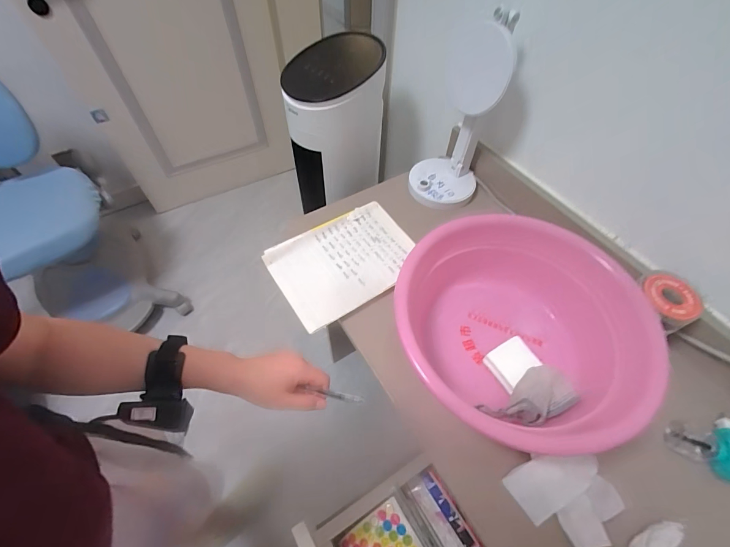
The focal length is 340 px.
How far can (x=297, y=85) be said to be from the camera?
2.432 feet

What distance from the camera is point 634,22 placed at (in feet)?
2.381

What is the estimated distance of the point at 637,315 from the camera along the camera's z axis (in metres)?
0.485

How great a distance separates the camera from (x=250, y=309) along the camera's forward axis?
1576 millimetres

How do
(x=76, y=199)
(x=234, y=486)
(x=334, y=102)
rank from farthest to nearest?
(x=76, y=199)
(x=234, y=486)
(x=334, y=102)

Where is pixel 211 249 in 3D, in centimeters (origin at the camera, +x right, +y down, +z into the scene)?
(-77.1, -12.2, 171.0)

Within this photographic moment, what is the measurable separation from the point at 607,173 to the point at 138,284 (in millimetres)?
1761

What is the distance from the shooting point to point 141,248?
1665mm

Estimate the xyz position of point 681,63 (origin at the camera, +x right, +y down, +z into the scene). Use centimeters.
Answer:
(67.1, -44.5, 72.1)

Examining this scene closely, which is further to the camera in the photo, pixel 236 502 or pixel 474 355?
pixel 236 502

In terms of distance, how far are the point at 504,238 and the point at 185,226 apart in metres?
1.671

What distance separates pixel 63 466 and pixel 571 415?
21.85 inches

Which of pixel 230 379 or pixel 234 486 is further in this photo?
pixel 234 486

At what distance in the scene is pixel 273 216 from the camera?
1863 millimetres

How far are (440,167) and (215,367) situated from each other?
0.616 metres

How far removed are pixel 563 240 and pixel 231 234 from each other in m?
1.600

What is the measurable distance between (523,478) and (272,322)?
1.286 metres

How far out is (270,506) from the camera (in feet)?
3.449

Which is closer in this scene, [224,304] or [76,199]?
[76,199]

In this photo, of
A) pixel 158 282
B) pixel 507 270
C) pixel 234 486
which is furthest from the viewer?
pixel 158 282

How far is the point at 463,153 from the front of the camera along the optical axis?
2.372ft

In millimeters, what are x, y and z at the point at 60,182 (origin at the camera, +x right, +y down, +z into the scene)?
(-1105, -330, 1235)

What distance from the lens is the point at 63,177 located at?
1235 millimetres
